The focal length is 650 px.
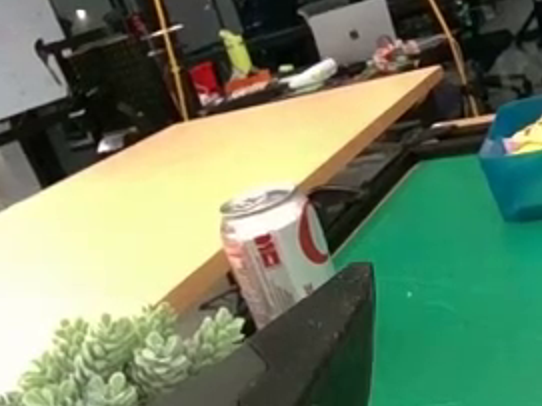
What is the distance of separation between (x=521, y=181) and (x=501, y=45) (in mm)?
2761

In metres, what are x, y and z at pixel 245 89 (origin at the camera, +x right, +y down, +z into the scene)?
(-0.083, -0.408, 2.365)

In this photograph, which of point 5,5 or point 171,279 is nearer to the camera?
point 171,279

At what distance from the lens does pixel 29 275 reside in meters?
0.831

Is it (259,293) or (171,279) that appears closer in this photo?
(259,293)

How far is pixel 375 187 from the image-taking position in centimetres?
73.5

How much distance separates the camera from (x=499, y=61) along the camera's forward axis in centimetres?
311.0

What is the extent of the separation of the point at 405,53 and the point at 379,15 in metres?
0.347

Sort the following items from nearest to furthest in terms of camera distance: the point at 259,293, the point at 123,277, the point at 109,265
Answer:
the point at 259,293 < the point at 123,277 < the point at 109,265

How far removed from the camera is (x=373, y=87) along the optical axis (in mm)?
1264

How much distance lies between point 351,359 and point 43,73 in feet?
7.994

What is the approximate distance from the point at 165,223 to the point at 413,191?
317mm

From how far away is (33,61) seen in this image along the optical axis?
232.7cm

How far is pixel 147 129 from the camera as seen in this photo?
2399mm

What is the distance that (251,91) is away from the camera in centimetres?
228.3

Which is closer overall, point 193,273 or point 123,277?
point 193,273

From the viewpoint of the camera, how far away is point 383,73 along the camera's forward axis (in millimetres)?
1914

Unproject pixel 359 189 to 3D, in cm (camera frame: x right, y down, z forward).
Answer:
(10.0, -1.6, 72.6)

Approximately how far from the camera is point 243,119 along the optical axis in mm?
1411

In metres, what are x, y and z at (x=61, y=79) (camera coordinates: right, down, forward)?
(-0.706, -0.430, 2.394)

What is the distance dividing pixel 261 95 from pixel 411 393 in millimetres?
1855

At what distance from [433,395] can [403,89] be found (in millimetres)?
848

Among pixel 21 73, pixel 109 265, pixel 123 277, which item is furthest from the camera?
pixel 21 73
